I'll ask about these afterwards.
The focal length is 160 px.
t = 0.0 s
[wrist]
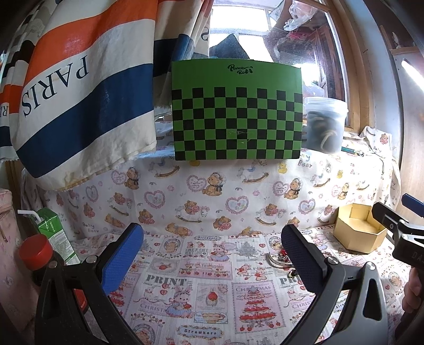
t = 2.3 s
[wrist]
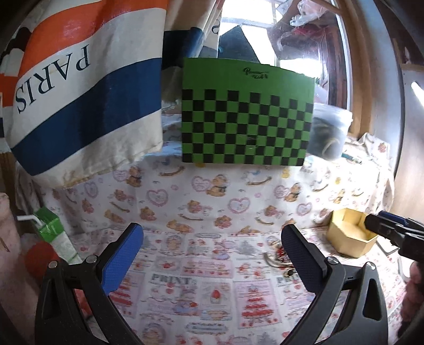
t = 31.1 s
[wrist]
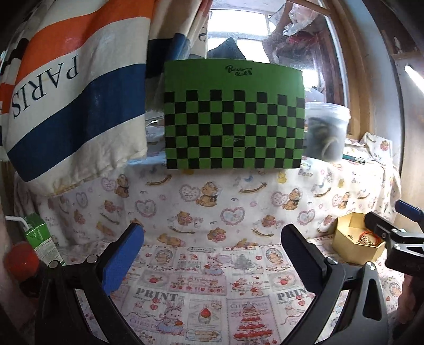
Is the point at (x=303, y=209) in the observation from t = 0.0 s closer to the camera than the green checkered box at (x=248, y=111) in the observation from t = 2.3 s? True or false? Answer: false
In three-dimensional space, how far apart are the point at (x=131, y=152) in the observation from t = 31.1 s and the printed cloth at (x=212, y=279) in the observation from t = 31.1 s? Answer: 190 mm
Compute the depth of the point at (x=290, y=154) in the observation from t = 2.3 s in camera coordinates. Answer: 204 mm
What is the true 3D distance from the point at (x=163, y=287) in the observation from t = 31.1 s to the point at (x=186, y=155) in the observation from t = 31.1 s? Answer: 169 mm
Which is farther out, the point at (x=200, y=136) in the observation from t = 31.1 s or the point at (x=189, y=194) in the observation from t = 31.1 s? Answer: the point at (x=189, y=194) in the observation from t = 31.1 s
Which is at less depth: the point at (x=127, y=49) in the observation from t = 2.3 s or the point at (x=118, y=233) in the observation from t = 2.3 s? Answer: the point at (x=127, y=49) in the observation from t = 2.3 s
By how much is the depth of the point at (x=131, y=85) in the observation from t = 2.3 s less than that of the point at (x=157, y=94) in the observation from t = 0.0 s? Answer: 87 mm
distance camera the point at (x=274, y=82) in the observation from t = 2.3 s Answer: 162 mm
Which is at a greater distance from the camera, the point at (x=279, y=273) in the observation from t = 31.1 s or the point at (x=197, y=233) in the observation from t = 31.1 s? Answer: the point at (x=197, y=233) in the observation from t = 31.1 s
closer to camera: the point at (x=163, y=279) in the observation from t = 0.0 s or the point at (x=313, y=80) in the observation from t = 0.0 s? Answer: the point at (x=163, y=279) in the observation from t = 0.0 s
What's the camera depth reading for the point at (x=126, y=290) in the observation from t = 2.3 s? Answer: 155 mm
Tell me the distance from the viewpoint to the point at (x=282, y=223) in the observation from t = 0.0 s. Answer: 266 mm
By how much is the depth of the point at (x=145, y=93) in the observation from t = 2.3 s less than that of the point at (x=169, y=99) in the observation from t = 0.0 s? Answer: 68 mm
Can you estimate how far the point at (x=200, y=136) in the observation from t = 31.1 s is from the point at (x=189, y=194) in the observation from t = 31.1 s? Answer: 86 mm
